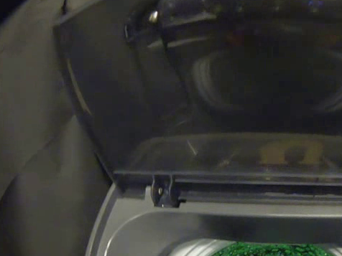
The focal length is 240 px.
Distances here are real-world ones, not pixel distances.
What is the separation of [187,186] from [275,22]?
19.5cm

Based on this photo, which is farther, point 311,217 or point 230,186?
point 230,186

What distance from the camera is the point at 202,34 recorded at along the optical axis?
16.1 centimetres

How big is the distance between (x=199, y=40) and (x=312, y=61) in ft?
0.266

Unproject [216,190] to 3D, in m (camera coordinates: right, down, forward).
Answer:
(0.046, 0.073, 0.231)

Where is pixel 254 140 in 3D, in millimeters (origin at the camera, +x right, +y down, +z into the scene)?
(71, 12, 193)

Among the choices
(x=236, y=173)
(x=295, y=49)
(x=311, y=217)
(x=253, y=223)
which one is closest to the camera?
(x=295, y=49)

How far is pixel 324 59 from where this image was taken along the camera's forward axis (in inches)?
5.26

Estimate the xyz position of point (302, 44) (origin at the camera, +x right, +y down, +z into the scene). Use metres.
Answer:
(0.078, -0.071, 0.135)

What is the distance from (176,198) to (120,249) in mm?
92

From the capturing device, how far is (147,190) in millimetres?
264

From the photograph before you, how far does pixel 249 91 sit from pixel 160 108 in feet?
0.259

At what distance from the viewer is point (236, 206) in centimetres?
20.8

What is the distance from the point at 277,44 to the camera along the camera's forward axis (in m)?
0.143

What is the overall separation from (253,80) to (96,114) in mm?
163

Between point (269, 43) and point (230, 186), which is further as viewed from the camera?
point (230, 186)

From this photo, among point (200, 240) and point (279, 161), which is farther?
point (200, 240)

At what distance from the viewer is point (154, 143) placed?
23.9cm

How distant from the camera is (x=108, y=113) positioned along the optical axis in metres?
0.240

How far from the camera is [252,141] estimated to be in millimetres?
195

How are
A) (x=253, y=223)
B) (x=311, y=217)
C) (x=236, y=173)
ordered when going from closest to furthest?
(x=311, y=217), (x=253, y=223), (x=236, y=173)

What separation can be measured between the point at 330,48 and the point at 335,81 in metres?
0.030

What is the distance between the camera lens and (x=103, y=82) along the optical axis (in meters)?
0.220
